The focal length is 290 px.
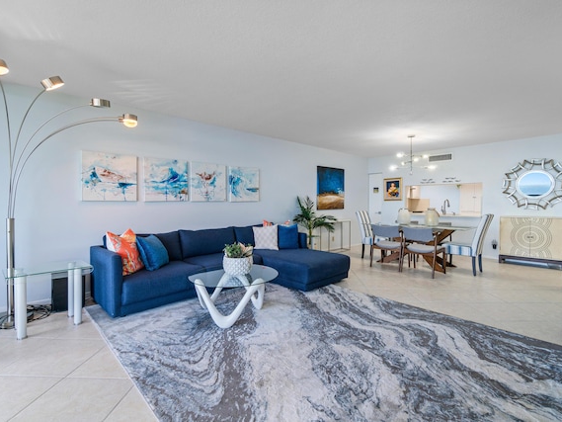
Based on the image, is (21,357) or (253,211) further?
(253,211)

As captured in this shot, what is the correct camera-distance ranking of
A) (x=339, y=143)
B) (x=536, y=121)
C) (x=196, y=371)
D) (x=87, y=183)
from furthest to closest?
(x=339, y=143) > (x=536, y=121) > (x=87, y=183) > (x=196, y=371)

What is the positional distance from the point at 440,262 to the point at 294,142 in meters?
3.66

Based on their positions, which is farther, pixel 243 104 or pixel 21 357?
pixel 243 104

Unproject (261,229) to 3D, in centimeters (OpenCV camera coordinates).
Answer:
(-33, 31, 486)

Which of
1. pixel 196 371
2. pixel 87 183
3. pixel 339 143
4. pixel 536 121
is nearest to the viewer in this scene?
pixel 196 371

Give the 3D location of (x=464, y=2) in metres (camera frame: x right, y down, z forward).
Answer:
(1.16, -1.32, 1.79)

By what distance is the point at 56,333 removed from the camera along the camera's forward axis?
8.78 ft

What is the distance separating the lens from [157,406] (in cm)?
171

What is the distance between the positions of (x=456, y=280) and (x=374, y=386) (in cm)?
332

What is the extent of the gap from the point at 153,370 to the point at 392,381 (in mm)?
1676

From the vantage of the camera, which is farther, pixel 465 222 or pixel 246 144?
pixel 465 222

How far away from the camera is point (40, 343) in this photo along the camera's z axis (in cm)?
249

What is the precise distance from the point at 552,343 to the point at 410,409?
175 centimetres

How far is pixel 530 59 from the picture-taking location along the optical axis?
8.13 feet

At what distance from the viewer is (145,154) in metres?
4.11

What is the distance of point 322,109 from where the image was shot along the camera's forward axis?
12.7 feet

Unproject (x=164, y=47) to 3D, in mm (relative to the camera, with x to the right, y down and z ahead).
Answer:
(-958, -1343, 2391)

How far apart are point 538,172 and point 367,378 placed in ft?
19.2

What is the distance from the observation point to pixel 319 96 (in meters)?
3.42

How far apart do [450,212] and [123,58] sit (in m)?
7.55

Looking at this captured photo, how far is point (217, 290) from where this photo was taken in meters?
3.07

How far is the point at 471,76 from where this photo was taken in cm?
282
